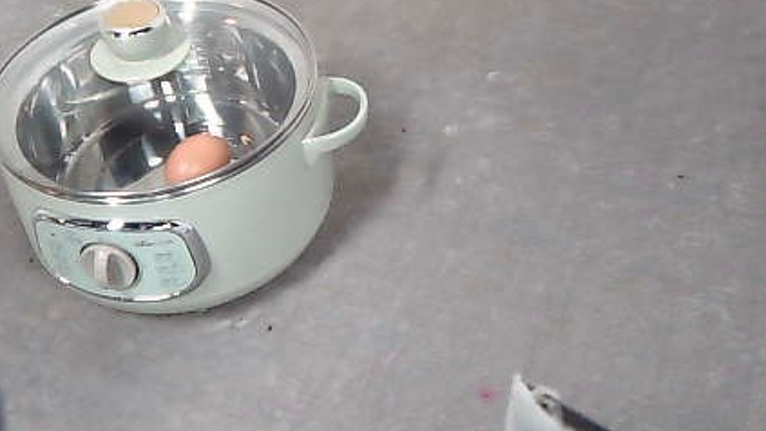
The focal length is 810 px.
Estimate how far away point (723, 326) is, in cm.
54.1
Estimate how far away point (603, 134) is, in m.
0.672
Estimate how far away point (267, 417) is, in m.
0.541
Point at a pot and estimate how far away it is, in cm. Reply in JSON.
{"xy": [160, 205], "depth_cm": 50.3}
